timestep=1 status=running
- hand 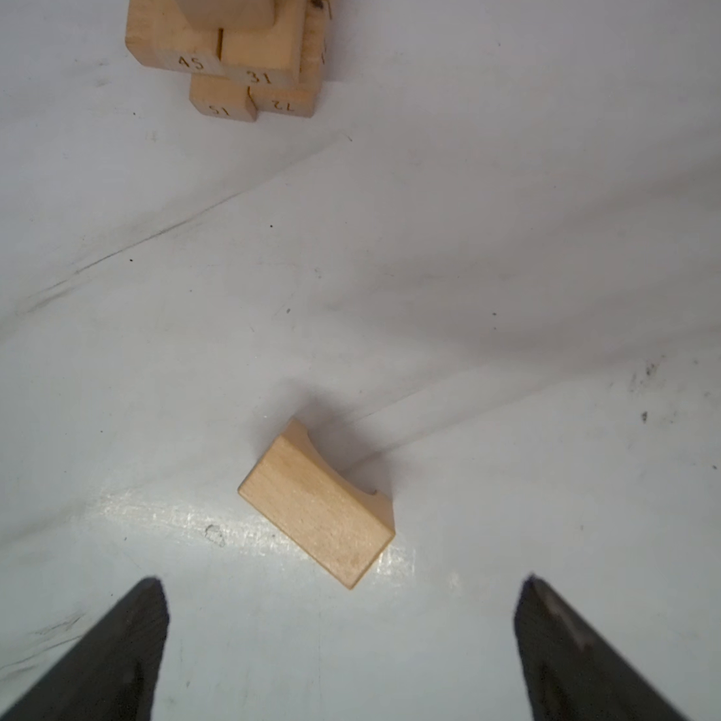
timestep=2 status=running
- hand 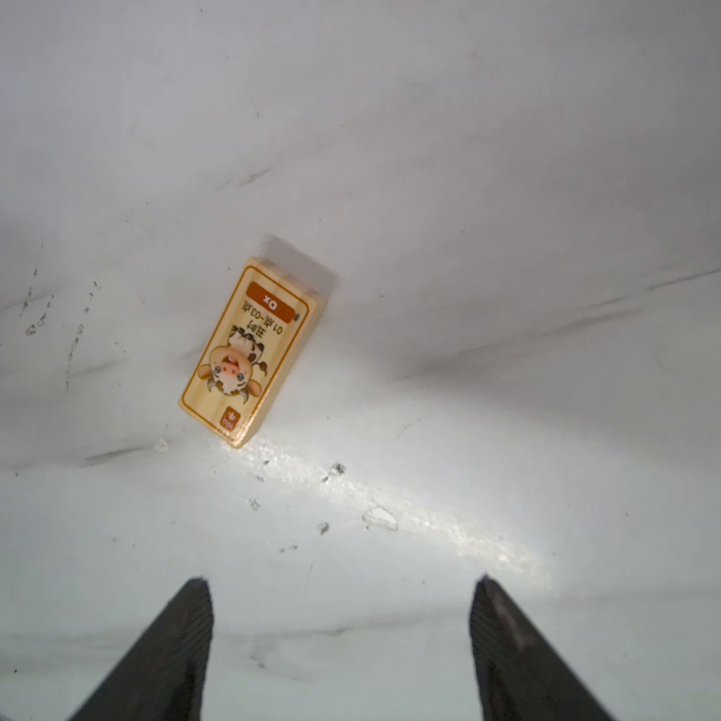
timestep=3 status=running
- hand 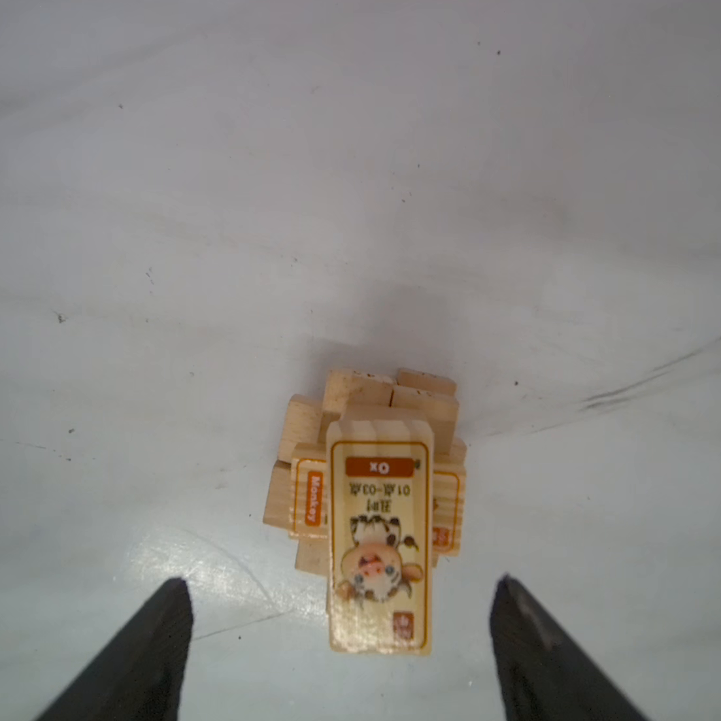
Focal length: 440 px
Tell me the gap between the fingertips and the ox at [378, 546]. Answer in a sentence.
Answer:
The separation between the fingertips and the ox at [378, 546] measures 0.030 m.
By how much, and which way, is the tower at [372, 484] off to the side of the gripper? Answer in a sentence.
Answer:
Lining my fingers up with the tower at [372, 484] takes a sideways move of 0.010 m right.
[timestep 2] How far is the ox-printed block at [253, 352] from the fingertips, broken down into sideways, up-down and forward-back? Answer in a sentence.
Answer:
Using the gripper's own axes, the move from the fingertips to the ox-printed block at [253, 352] is 0.028 m left, 0.019 m up and 0.077 m forward.
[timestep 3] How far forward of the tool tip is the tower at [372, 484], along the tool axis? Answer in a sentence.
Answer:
The forward distance from the fingertips along the gripper's axis to the tower at [372, 484] is 0.031 m.
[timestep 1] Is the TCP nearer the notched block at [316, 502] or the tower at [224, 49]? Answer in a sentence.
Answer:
Given the notched block at [316, 502] and the tower at [224, 49], the closer one to the gripper is the notched block.
